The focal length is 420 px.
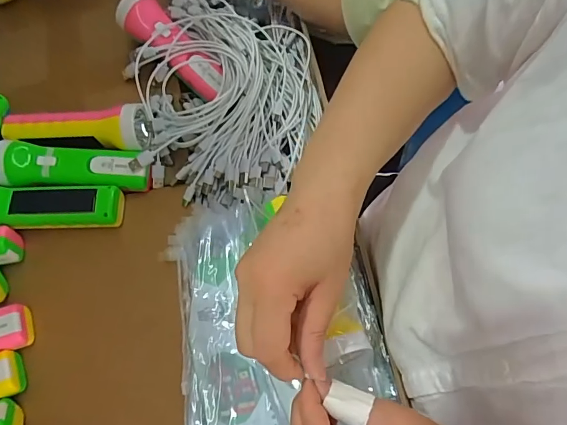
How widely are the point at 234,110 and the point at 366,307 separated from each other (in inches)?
9.91

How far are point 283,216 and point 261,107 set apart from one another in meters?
0.235

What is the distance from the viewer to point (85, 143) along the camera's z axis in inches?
18.08

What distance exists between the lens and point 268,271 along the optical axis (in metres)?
0.257

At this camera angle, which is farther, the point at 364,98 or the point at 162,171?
the point at 162,171

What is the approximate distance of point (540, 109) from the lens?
240 millimetres

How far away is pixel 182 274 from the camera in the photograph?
1.364 feet

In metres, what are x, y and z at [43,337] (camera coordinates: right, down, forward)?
(-0.249, 0.130, 0.416)

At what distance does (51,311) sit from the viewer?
0.428 metres

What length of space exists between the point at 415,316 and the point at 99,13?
56.3 centimetres

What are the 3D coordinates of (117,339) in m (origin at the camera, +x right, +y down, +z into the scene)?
(-0.175, 0.134, 0.425)

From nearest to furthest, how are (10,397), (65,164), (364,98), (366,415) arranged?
(366,415), (364,98), (10,397), (65,164)

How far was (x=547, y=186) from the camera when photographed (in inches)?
8.81

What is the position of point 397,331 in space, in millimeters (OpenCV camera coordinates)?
(98, 104, 358)

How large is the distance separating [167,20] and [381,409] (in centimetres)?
48.5

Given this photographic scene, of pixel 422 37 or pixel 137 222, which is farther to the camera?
pixel 137 222

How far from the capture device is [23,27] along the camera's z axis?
0.565 metres

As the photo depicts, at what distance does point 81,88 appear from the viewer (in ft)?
1.752

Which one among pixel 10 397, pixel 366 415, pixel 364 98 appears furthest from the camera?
pixel 10 397

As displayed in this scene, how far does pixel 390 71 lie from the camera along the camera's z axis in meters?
0.348

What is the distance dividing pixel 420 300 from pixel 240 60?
12.97 inches

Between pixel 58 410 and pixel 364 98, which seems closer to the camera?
pixel 364 98

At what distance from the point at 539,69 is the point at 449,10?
0.296 feet
